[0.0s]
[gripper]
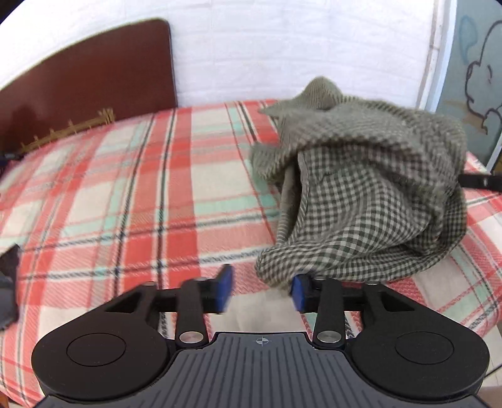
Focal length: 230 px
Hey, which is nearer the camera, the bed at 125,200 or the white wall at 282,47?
the bed
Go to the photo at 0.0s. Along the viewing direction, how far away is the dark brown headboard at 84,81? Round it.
approx. 14 inches
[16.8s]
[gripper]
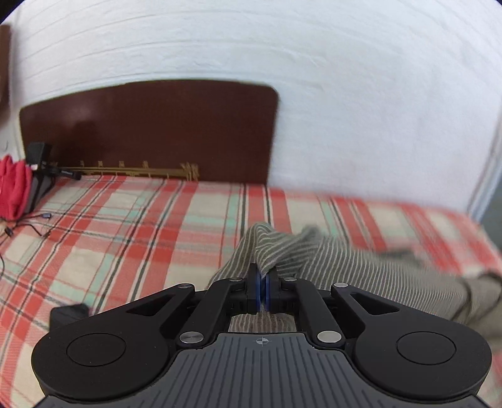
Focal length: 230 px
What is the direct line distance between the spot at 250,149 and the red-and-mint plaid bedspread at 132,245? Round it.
approx. 12 inches
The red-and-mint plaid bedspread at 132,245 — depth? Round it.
approx. 14 inches
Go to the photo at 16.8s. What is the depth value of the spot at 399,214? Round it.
approx. 19 inches
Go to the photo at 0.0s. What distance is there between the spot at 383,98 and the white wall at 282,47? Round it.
approx. 15 inches
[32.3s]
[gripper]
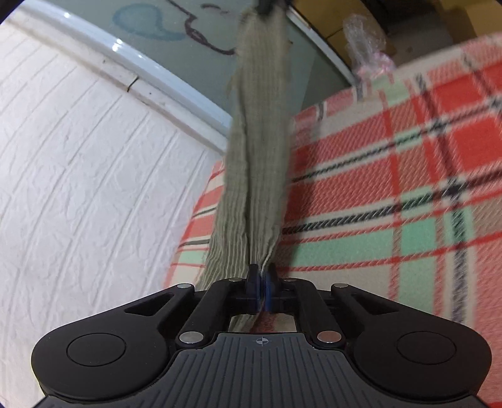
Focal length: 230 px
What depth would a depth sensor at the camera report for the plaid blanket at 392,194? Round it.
approx. 5 inches
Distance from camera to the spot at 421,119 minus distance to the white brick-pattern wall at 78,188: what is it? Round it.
approx. -7 inches
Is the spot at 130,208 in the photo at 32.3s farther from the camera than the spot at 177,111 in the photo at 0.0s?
no
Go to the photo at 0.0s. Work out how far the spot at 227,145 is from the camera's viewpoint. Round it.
approx. 14 inches
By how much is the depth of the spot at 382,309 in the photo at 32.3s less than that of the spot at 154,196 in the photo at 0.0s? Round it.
8 inches
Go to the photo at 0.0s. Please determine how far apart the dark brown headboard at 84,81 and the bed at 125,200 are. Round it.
approx. 15 inches
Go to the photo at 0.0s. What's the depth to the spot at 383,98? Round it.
approx. 24 inches
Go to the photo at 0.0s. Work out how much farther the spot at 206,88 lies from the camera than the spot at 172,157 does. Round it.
approx. 6 inches
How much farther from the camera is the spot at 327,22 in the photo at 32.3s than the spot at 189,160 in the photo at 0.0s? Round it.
22 inches
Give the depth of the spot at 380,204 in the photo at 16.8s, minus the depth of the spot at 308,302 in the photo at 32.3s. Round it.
18 inches
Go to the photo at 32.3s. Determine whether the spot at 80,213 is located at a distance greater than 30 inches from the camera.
no
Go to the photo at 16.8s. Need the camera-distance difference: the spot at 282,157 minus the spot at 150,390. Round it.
approx. 19 inches
